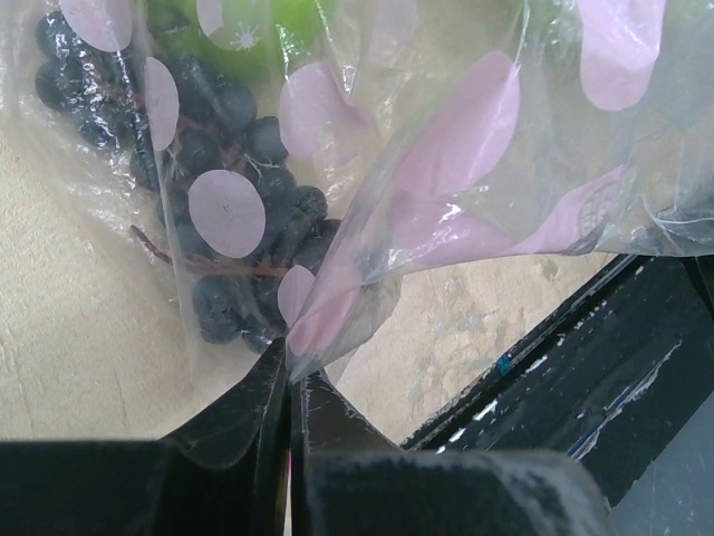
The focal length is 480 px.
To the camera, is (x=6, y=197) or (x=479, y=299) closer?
(x=6, y=197)

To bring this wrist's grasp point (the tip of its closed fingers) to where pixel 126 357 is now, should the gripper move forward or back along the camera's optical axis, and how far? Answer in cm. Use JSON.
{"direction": "forward", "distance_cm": 4.0}

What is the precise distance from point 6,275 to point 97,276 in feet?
0.103

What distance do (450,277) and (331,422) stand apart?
19.4 centimetres

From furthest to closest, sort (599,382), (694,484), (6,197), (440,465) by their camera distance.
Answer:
(694,484) → (599,382) → (6,197) → (440,465)

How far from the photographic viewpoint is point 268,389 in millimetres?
99

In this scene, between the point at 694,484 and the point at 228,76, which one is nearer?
the point at 228,76

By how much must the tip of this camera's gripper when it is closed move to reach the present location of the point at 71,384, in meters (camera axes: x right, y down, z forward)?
(-0.092, 0.020, 0.030)

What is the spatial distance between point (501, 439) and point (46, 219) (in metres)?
0.252

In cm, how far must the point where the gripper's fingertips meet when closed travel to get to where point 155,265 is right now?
8.4

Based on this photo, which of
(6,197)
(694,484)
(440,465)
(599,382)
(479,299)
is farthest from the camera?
(694,484)

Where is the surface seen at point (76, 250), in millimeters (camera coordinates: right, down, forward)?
(-110, -7, 180)

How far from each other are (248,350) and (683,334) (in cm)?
31.5

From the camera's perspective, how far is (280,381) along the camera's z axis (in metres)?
0.105

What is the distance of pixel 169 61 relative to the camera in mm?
169

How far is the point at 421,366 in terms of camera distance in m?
0.257

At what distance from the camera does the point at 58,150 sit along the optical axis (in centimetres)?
17.8

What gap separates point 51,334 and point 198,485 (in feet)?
0.557

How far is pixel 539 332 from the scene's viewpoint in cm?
29.8

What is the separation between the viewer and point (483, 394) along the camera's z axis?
275 millimetres

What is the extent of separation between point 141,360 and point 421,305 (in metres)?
0.141

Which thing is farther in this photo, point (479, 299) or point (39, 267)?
point (479, 299)

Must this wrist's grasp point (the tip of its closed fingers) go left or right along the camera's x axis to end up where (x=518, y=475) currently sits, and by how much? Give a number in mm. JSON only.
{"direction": "right", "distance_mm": 30}

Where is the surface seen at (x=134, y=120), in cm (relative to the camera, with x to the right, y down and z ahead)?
(-8.8, -5.8, 18.3)

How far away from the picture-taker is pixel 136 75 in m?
0.178

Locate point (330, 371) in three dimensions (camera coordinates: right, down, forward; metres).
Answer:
(-0.013, 0.048, 0.226)

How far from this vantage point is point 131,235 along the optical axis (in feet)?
0.623
